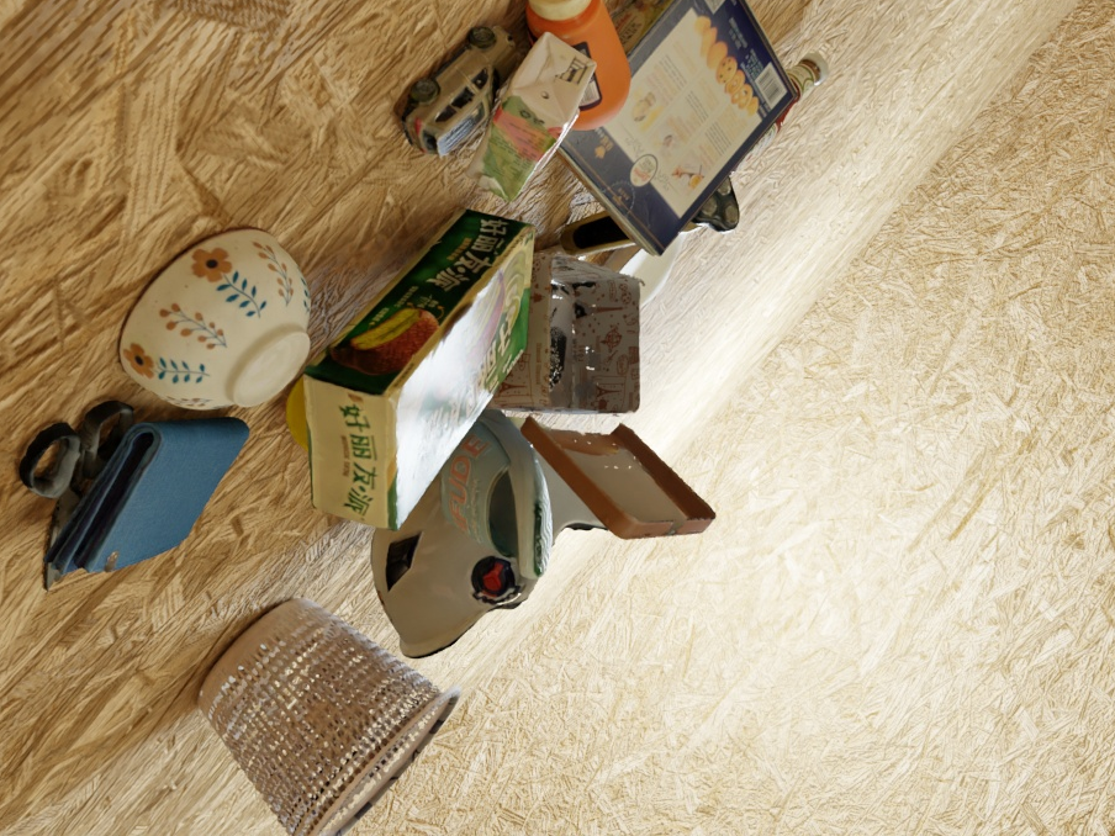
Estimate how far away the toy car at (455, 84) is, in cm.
69.0
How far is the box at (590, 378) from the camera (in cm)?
96.6
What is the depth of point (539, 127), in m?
0.708
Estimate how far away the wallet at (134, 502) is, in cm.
70.6
